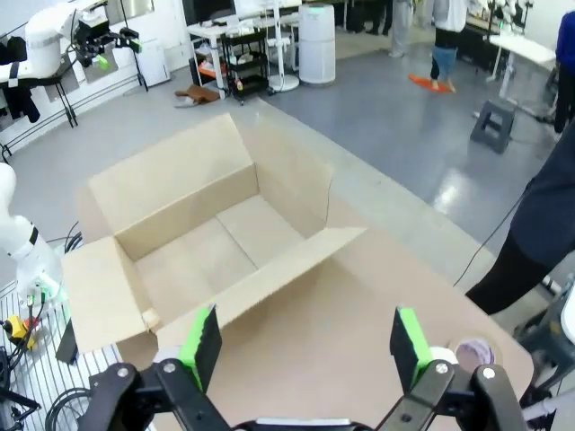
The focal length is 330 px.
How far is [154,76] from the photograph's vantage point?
3.49 m

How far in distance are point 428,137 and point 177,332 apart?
258.7cm

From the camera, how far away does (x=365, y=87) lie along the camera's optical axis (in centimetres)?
313.6

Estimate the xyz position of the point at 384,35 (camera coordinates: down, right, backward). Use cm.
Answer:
(-319.3, 163.7, -458.9)

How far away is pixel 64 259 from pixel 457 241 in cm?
189.7

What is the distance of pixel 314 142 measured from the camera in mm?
2445

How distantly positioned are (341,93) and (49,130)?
355.0 centimetres

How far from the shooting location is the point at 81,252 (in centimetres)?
53.0

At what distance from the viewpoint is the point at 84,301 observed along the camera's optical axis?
0.46 m

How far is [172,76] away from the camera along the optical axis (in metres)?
3.70

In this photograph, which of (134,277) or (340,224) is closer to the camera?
(134,277)

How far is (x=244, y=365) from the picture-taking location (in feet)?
1.66

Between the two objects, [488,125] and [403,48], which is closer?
[488,125]

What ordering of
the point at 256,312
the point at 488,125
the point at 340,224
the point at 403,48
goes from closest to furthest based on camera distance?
the point at 256,312 < the point at 340,224 < the point at 488,125 < the point at 403,48

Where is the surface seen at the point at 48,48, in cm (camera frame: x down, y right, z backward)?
(-41.9, -57.2, -52.2)

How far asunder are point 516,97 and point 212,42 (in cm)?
366.5

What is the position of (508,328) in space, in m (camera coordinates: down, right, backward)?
(0.546, 1.163, -1.342)

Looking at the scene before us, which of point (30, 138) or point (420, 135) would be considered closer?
point (420, 135)

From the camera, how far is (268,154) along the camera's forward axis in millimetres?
652

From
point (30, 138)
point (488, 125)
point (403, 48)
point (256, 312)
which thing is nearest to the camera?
point (256, 312)

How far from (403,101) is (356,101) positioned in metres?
0.50

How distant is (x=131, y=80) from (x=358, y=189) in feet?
10.84

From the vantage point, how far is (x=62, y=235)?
1913mm
